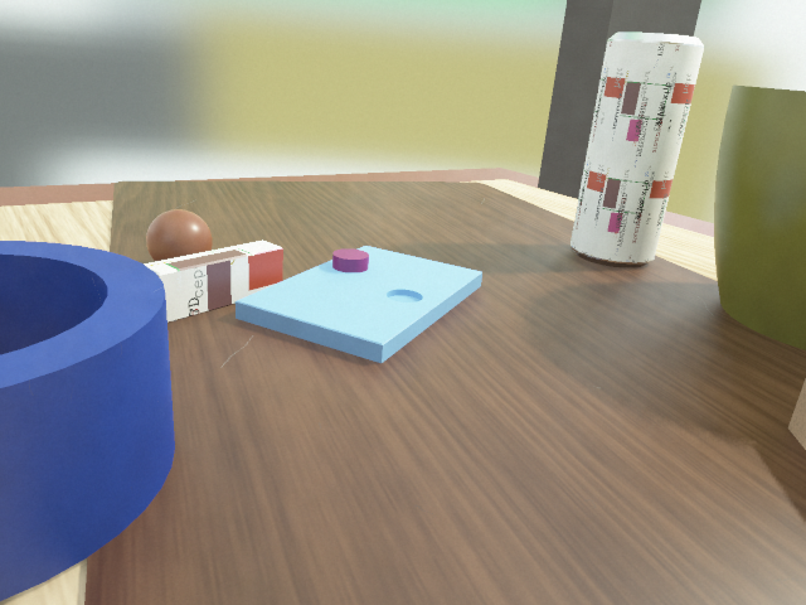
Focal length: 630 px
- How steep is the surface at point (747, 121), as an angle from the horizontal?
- 88°
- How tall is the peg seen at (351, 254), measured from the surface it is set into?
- 0.3 inches
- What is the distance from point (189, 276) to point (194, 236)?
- 1.9 inches
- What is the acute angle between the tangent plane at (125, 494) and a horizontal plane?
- 90°
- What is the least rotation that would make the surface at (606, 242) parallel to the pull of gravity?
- 0°
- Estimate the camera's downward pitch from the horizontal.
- 21°
